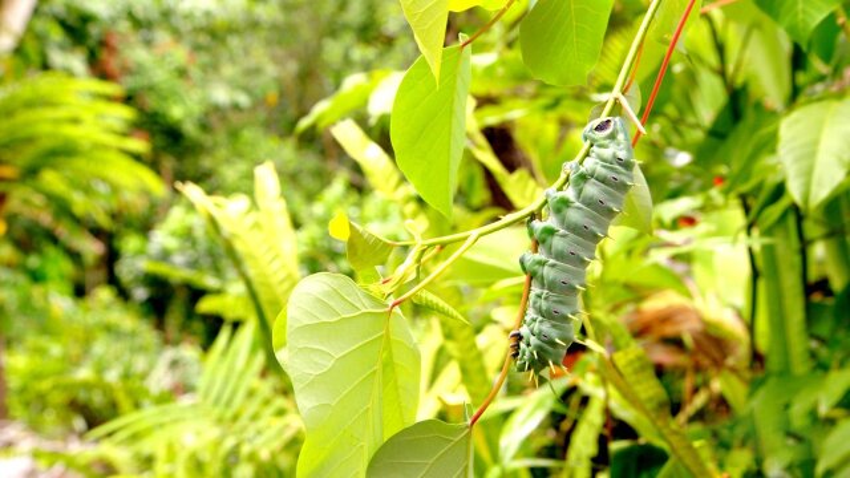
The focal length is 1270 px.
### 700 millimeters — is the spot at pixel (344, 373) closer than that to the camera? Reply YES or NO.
YES

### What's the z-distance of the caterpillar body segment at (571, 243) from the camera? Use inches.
18.2 inches

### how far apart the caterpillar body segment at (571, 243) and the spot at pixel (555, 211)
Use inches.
0.5 inches

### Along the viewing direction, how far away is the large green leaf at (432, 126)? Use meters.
0.530 meters

